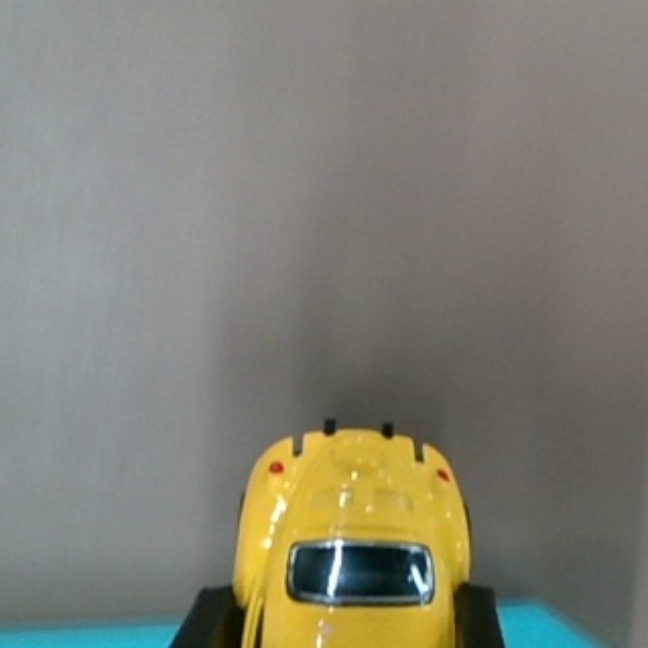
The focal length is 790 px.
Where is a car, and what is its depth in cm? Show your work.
Position in the image: (350, 638)
Edges: (244, 617), (455, 626)
Span in pixels = √((455 - 244)² + (626 - 617)²) = 211 px
Actual span ≈ 4.0 cm
Depth = focal length · actual span / span in pixels = 790 · 4.0 / 211 = 15.0 cm
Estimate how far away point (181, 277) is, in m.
0.32
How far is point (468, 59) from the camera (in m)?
0.34
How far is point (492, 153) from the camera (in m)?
0.34
